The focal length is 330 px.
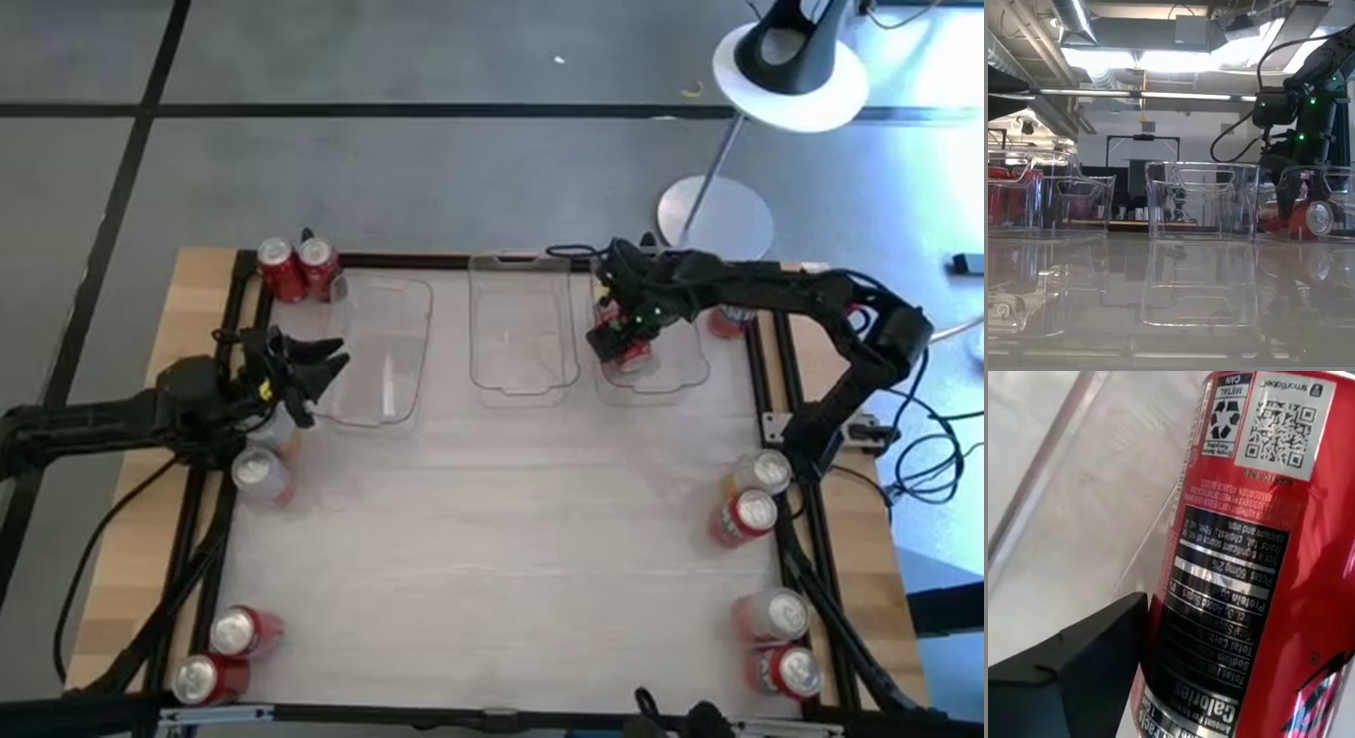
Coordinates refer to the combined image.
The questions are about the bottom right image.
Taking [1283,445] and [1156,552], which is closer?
[1283,445]

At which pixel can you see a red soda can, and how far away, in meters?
(1277,546), 0.078 meters

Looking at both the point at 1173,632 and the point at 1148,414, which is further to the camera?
the point at 1148,414

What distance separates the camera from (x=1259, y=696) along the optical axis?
8.2cm

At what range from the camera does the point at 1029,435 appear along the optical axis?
0.156 m

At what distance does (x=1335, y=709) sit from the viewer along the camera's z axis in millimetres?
89

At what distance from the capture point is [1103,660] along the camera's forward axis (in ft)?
0.258

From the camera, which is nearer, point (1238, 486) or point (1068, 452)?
point (1238, 486)

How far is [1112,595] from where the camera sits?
159 mm

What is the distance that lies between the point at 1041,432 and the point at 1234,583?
4.66 inches

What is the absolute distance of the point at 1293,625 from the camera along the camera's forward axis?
0.260 ft

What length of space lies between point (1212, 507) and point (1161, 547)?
70 mm

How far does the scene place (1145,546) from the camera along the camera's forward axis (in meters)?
0.153

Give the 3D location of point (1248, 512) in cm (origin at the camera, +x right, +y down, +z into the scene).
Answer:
(1.9, -1.0, 8.0)

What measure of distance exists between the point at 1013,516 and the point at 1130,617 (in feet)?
0.317

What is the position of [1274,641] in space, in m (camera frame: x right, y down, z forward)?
(0.026, 0.022, 0.080)

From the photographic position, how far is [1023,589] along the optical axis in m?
0.166

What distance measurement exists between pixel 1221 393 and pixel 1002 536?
0.123 metres
